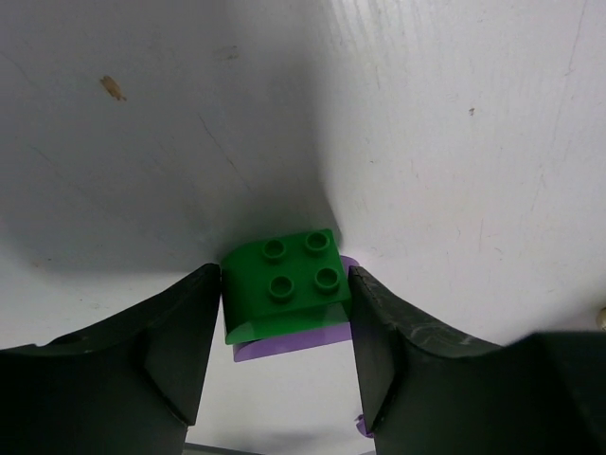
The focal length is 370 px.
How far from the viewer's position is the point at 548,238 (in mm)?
190

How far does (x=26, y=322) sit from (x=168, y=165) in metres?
0.109

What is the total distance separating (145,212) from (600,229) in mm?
222

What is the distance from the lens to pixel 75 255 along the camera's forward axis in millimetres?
131

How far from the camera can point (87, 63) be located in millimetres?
83

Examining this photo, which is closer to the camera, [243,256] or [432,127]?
[432,127]

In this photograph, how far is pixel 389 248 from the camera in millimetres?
167

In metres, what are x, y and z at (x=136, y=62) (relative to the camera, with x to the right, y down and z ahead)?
(-0.037, -0.039, 0.085)

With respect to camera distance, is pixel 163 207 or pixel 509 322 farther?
pixel 509 322

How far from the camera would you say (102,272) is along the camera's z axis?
0.464ft

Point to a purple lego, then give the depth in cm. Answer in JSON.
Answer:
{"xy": [284, 344], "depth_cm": 14.8}

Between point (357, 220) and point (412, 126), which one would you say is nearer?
point (412, 126)

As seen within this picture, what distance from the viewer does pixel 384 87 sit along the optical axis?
0.103 m

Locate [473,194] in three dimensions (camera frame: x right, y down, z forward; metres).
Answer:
(0.071, -0.015, 0.148)

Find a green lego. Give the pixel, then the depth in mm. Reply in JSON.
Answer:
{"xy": [284, 284], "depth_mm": 130}

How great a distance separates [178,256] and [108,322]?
57 millimetres

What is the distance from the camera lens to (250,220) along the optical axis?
0.134 meters

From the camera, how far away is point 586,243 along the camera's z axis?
0.664ft

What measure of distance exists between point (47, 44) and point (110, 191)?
0.144ft
